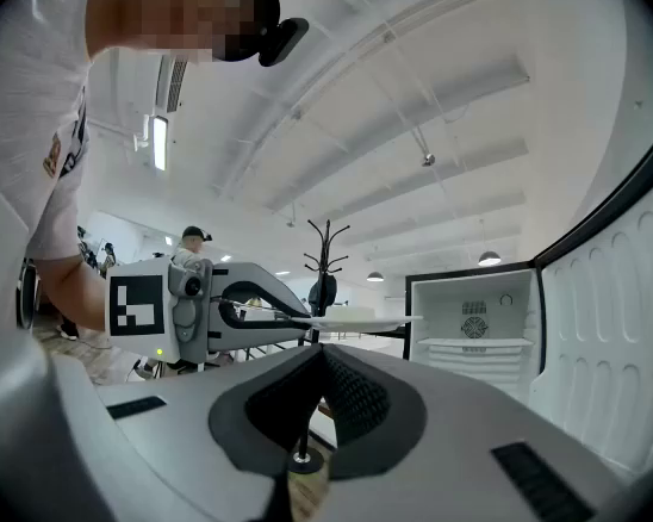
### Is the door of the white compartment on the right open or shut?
The door is open.

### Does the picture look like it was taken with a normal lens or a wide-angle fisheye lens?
A wide-angle fisheye lens

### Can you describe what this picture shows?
A person in a white T-shirt holds a gripper device with a black and white marker on it, near a small fridge-like compartment in a bright room with a white ceiling and a black coat stand.

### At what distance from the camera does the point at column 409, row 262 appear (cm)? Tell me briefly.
678 centimetres or so.

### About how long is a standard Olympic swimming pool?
An Olympic swimming pool is 50 metres long.

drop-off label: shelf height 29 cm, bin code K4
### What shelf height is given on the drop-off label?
29 cm

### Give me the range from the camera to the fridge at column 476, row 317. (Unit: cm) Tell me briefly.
Close to 64 centimetres.

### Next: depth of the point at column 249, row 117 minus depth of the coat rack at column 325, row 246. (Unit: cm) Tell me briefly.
The gap is 91 centimetres.

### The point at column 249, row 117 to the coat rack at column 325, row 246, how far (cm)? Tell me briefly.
I get 291 centimetres.

